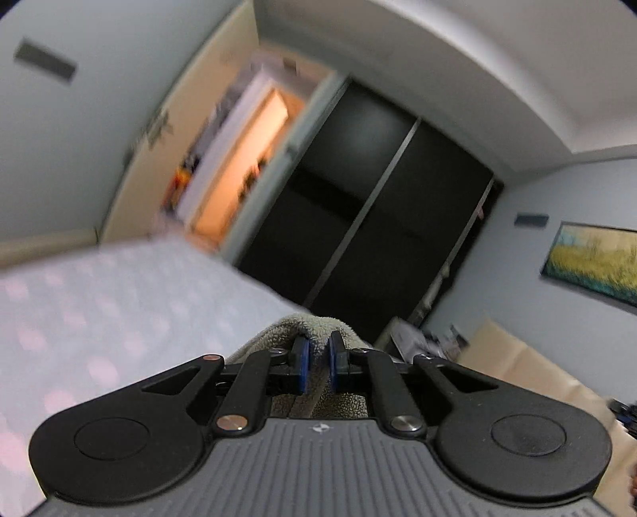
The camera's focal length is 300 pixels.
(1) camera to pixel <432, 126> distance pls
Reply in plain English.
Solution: 221 centimetres or so.
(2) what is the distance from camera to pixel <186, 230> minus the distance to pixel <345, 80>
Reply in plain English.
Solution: 86 centimetres, approximately.
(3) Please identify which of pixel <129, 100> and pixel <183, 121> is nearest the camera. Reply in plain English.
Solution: Going with pixel <129, 100>.
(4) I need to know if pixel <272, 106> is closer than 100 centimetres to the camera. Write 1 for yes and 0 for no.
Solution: 0
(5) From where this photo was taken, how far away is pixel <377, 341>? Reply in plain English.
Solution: The depth is 245 centimetres.
